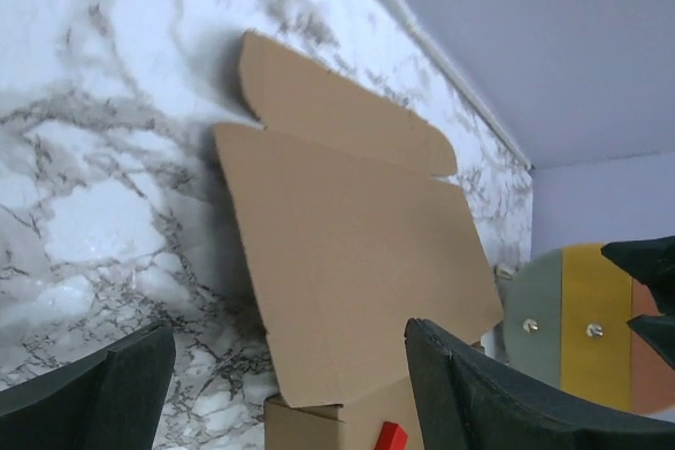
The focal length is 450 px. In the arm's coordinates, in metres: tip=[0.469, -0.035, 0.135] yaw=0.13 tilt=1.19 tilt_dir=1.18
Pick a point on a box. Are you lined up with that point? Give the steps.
Box: pixel (361, 243)
Going straight down, the gripper lands at: (118, 321)
Error right in the image: about 0.166 m
Error up in the image: about 0.051 m
Image right, in the arm's axes = (cos(yaw), sin(yaw)) = (cos(0.13), sin(0.13)) = (0.992, 0.130)
Image up, in the arm's axes = (-sin(yaw), cos(yaw)) = (-0.130, 0.992)
Move = error right * image right + error up * image up = 0.166 * (0.992, 0.130) + 0.051 * (-0.130, 0.992) = (0.158, 0.072) m
Goal = tip + move = (0.469, -0.035) + (0.158, 0.072) = (0.627, 0.037) m
Length of the move = sqrt(0.158^2 + 0.072^2) = 0.174 m
Lined up (within 0.02 m)? 0.174 >= 0.02, so no
